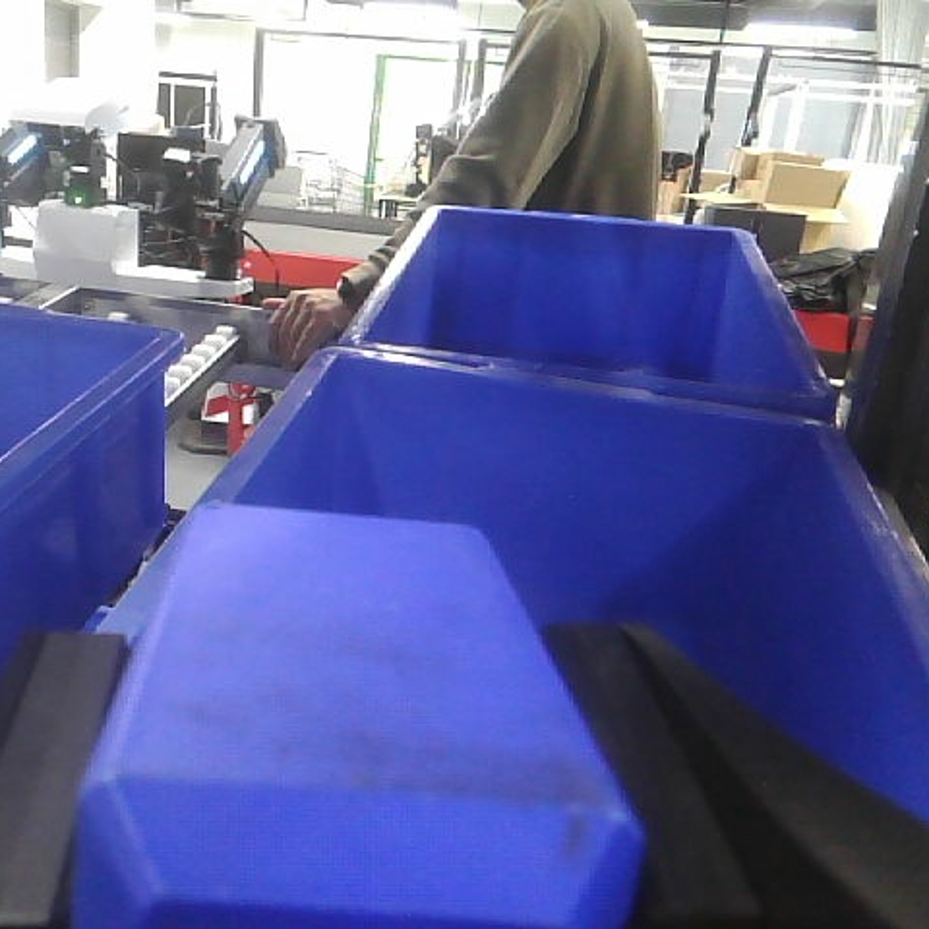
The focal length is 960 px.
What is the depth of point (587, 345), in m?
1.09
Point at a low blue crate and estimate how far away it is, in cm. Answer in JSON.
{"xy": [674, 310], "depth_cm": 106.0}
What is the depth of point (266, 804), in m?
0.07
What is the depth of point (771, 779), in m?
0.08
